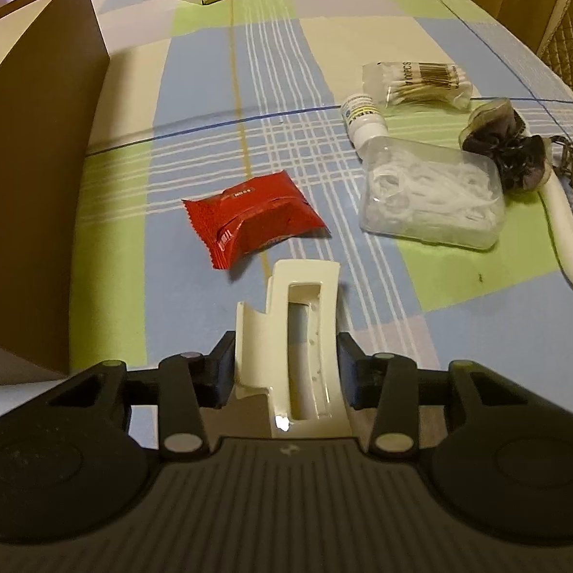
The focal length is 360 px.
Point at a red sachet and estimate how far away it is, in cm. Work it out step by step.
Location: (259, 211)
Edge pixels: (240, 183), (267, 244)
Apparent size = √((267 − 240)² + (244 − 183)²) = 67 px
Physical size ≈ 3.7 cm
Depth = focal length × physical size / apparent size = 360 × 3.7 / 67 = 19.9 cm
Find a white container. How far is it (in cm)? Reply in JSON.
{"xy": [431, 194], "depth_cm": 19.1}
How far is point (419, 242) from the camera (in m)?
0.204
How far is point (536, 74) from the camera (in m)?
0.313
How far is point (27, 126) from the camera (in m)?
0.152
